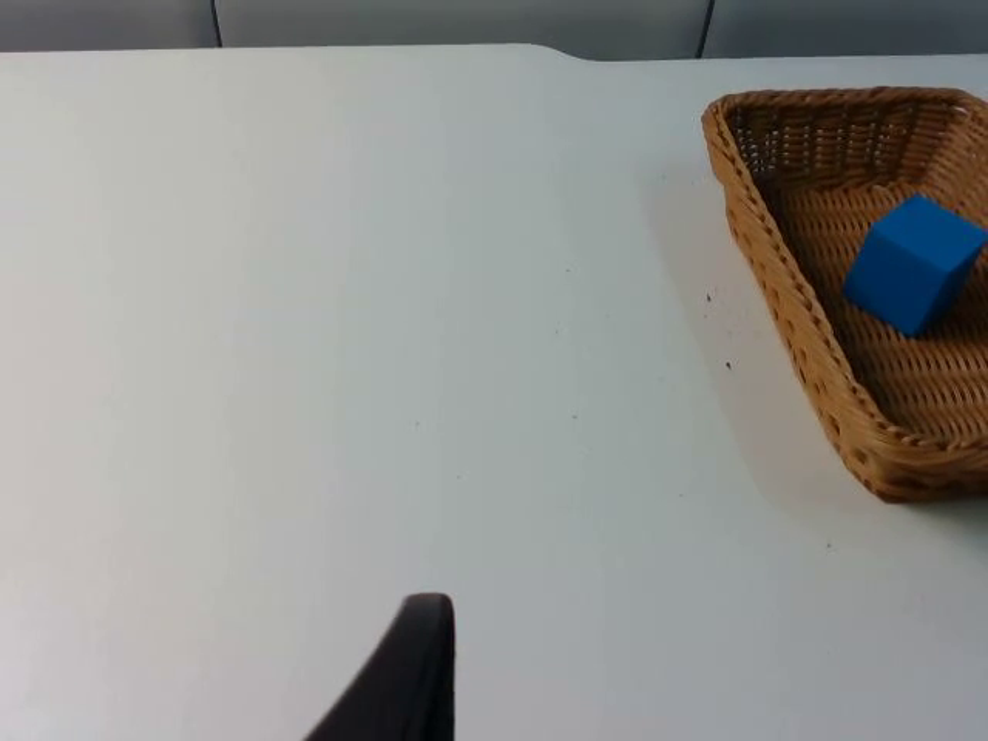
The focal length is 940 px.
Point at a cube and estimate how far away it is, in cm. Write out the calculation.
Position in the image: (914, 263)
Edges: (880, 319), (944, 208)
Apparent size = sqrt((944 - 880)^2 + (319 - 208)^2) = 128 px
Real size ≈ 6.9 cm
Depth = focal length * real size / apparent size = 940 * 6.9 / 128 = 50.7 cm
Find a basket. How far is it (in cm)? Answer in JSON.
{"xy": [780, 270], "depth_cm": 50.0}
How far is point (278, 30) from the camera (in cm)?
77.4
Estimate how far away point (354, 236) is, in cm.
59.6
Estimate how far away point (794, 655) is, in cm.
42.2
